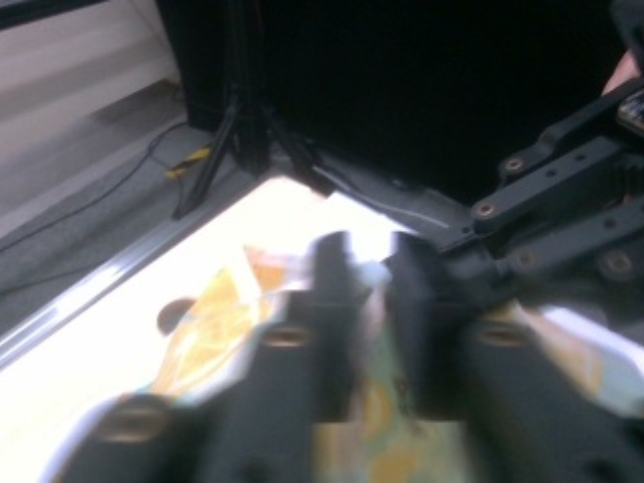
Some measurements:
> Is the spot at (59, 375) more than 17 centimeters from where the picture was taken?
Yes
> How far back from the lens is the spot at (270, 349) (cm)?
Roughly 7.0 centimeters from the viewpoint.
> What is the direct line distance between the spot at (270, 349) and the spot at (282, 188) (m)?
About 0.540 meters, straight-line.
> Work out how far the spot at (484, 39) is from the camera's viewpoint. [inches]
Estimated at 27.5 inches.
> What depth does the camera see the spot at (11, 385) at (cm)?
Roughly 40.0 centimeters from the viewpoint.
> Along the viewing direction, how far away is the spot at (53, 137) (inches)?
About 66.3 inches from the camera.
